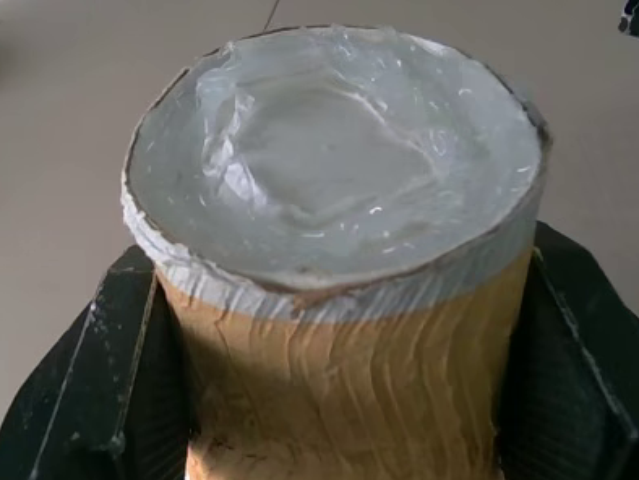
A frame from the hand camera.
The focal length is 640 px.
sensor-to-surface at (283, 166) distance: 7.6 cm.
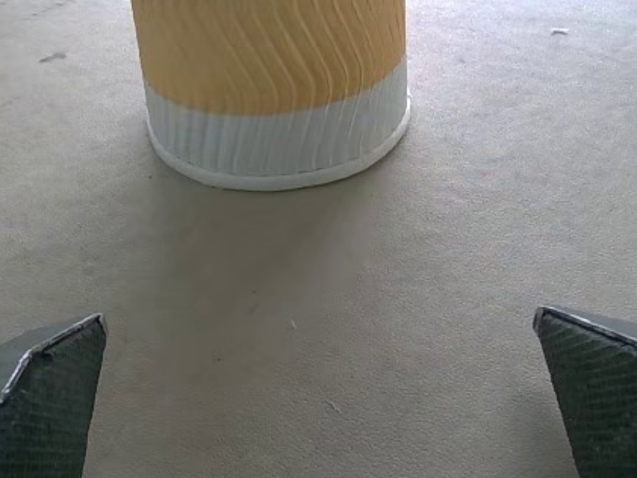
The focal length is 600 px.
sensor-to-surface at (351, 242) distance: 13.8 cm.
